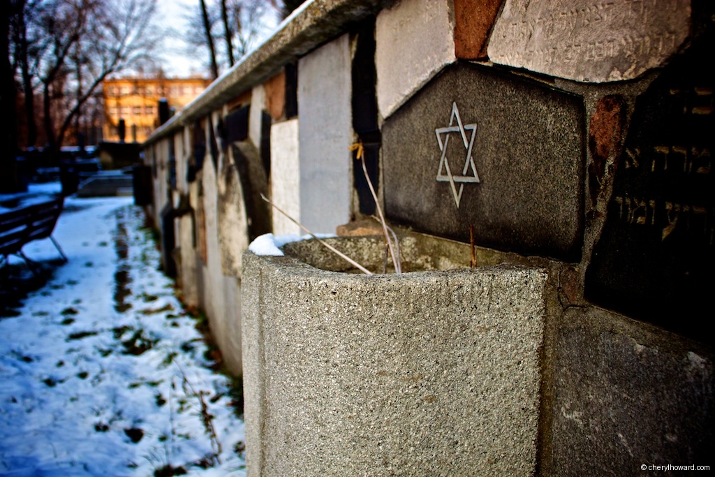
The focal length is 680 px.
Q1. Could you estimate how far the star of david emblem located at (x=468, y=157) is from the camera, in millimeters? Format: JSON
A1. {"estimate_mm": 1174}

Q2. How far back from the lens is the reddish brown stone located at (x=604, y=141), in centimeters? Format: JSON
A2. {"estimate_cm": 93.4}

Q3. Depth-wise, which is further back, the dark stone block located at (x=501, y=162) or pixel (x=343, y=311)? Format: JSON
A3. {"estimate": "dark stone block located at (x=501, y=162)"}

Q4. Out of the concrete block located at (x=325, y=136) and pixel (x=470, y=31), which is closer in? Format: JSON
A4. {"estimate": "pixel (x=470, y=31)"}

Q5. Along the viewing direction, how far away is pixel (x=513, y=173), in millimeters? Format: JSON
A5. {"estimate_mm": 1083}

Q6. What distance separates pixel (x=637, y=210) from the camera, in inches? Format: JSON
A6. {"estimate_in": 35.3}

